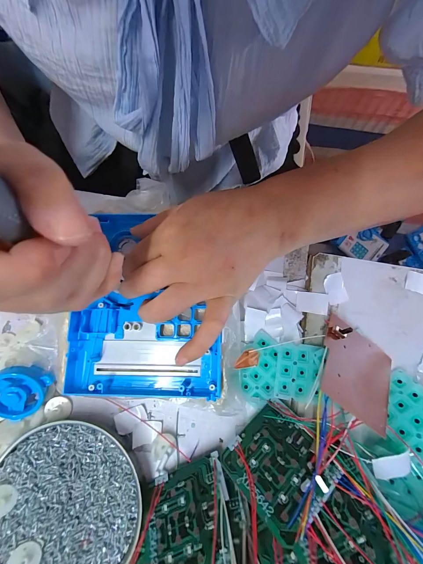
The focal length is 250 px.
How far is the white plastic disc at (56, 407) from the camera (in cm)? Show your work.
Opposite edges: (43, 408), (72, 408)
Actual span: about 2.8 cm
Span in the image = 72 - 43 = 29 px
Distance = focal length * actual span / span in the image = 250 * 2.8 / 29 = 24.1 cm
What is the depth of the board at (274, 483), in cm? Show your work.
Opposite edges: (221, 454), (294, 543)
Actual span: about 9.2 cm
Span in the image = sqrt((294 - 221)^2 + (543 - 454)^2) = 115 px
Distance = focal length * actual span / span in the image = 250 * 9.2 / 115 = 20.0 cm
